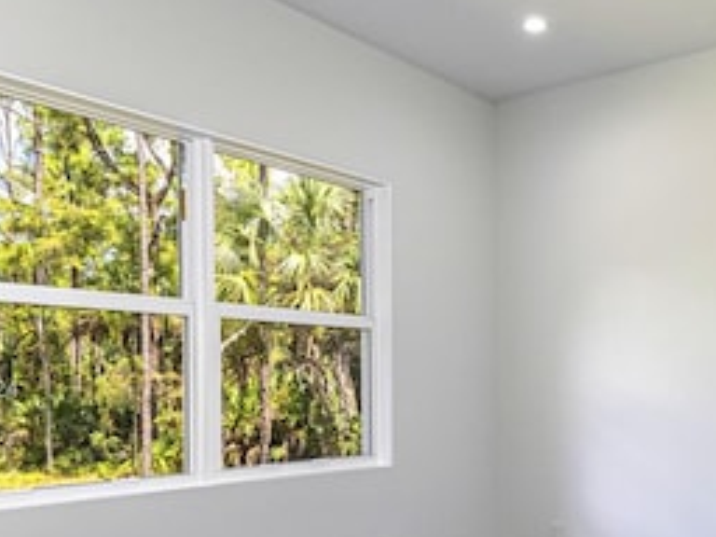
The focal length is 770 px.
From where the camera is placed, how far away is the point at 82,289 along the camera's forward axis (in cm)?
307

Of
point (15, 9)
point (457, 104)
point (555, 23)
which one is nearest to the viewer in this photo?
point (15, 9)

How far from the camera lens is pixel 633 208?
383cm

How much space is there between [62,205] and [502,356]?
2308 mm

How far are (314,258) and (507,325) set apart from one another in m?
1.21

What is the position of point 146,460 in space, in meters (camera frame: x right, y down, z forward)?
(-0.77, 0.76, 3.18)

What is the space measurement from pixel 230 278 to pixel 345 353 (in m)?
0.73

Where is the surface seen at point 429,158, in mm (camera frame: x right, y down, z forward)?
(412, -562, 4236)

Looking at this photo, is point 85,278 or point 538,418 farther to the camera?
point 538,418

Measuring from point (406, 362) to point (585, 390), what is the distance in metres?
0.96

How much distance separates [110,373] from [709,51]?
9.76 feet

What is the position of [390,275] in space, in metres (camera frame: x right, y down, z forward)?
(0.19, 0.05, 3.99)

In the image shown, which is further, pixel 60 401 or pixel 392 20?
pixel 392 20

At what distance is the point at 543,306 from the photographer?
165 inches

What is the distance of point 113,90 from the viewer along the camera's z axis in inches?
124

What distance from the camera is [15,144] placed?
3.04m

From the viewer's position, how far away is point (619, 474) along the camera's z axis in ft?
12.1

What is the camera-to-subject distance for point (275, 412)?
359 centimetres

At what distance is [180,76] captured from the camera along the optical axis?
3336 mm

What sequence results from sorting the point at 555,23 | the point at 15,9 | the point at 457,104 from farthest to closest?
the point at 457,104 > the point at 555,23 > the point at 15,9

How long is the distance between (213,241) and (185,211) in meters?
0.15

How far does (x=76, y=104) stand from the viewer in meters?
3.13

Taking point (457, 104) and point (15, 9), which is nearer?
point (15, 9)
